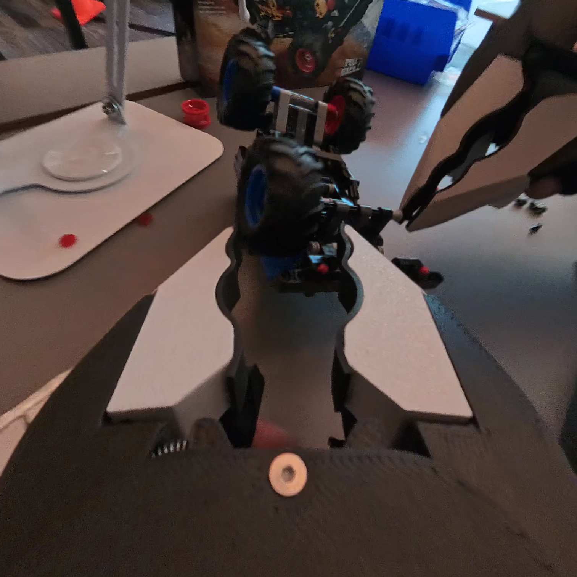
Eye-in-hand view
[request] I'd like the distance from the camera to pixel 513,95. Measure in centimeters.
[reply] about 15.3 cm
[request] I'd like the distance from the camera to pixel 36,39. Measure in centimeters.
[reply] about 202.7 cm
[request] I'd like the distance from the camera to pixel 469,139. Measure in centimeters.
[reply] about 16.8 cm
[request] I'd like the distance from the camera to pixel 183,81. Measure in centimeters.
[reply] about 39.8 cm
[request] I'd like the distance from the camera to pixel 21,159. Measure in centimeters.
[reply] about 26.6 cm
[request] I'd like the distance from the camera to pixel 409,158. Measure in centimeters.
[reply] about 35.4 cm
